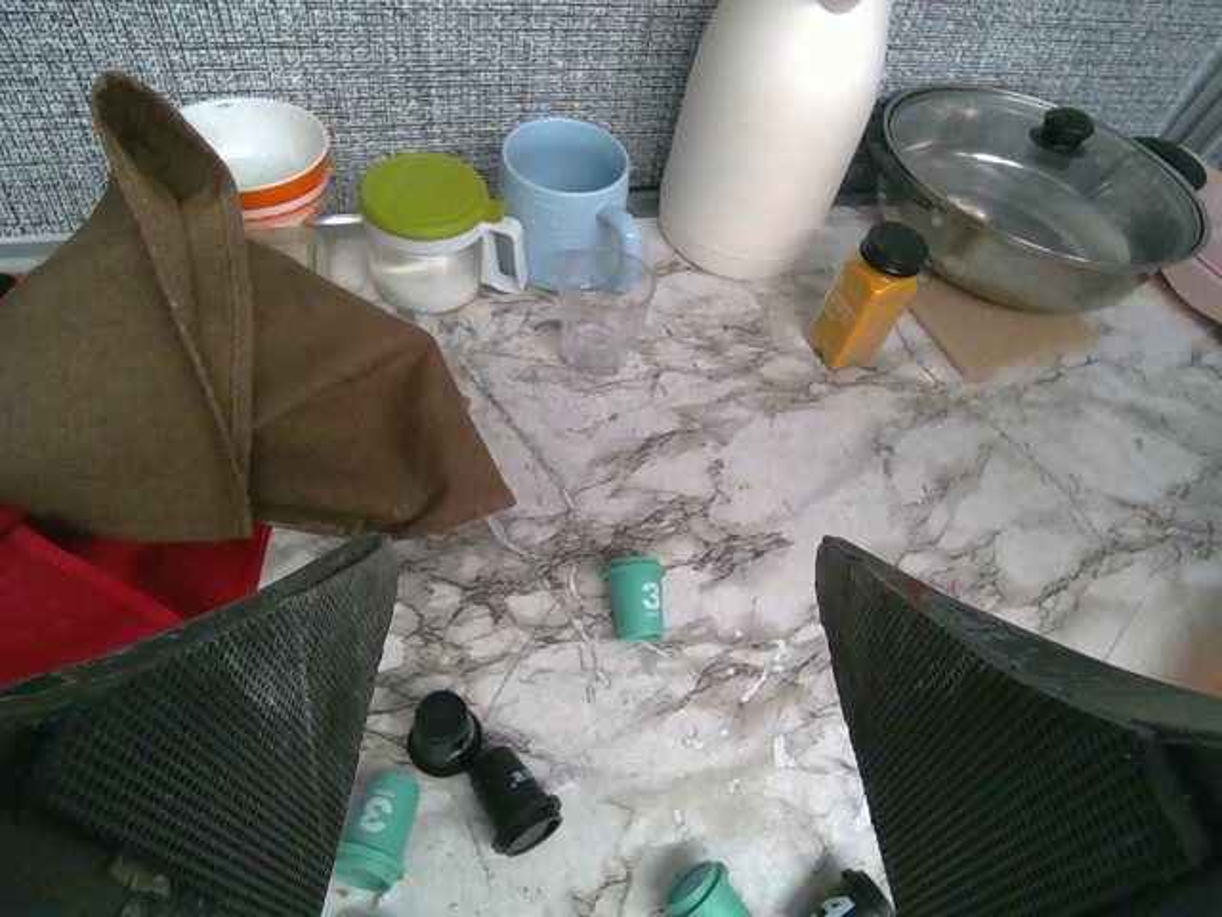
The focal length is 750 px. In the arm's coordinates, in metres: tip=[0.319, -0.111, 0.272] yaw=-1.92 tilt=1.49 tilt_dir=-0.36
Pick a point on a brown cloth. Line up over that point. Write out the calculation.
Brown cloth: pixel (197, 390)
Where the gripper would land: (518, 794)
Error right in the image ~ -0.184 m
Error up in the image ~ 0.185 m
Image right, in the arm's axes = (cos(yaw), sin(yaw)) = (cos(-1.92), sin(-1.92)) = (-0.342, -0.940)
Image up, in the arm's axes = (-sin(yaw), cos(yaw)) = (0.940, -0.342)
Move = error right * image right + error up * image up = -0.184 * (-0.342, -0.940) + 0.185 * (0.940, -0.342) = (0.237, 0.110) m
Target = tip + move = (0.319, -0.111) + (0.237, 0.110) = (0.556, -0.001) m
Distance to move = sqrt(0.237**2 + 0.110**2) = 0.261 m
Lined up to begin with (within 0.02 m)? 0.261 >= 0.02, so no
